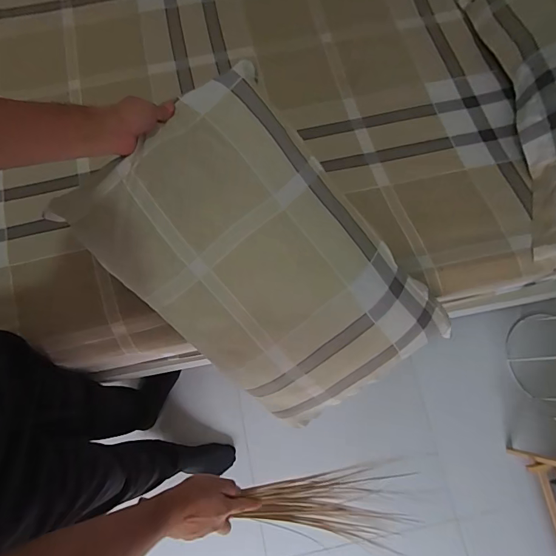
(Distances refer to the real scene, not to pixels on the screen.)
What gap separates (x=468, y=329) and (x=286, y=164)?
1.057 meters

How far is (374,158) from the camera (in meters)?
0.828

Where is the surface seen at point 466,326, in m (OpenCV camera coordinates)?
(0.681, 0.174, 1.360)

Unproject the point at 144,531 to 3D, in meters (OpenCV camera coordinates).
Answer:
(-0.154, 0.291, 0.432)

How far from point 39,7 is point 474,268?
4.014ft

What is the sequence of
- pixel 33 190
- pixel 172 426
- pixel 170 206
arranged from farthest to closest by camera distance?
pixel 172 426 → pixel 33 190 → pixel 170 206

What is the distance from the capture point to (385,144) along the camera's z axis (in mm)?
835

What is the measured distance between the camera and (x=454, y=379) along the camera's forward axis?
1334mm

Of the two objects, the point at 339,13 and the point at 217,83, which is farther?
the point at 339,13

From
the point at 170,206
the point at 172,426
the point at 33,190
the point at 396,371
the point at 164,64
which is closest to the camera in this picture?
the point at 170,206

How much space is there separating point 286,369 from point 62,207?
467mm

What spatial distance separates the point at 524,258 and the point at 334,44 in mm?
650

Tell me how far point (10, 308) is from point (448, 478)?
1265 millimetres

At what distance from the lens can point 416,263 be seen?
76.5 centimetres

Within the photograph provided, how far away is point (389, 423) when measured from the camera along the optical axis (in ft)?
4.177

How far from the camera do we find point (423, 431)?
1.251 metres

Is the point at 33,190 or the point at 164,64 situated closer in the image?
the point at 33,190

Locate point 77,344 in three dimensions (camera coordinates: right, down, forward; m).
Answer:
(-0.392, 0.130, 0.735)

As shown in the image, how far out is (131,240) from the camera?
596 mm

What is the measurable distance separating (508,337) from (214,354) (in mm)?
1073

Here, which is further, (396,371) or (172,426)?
(396,371)

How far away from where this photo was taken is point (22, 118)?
0.438 metres

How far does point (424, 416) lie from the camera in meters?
1.297
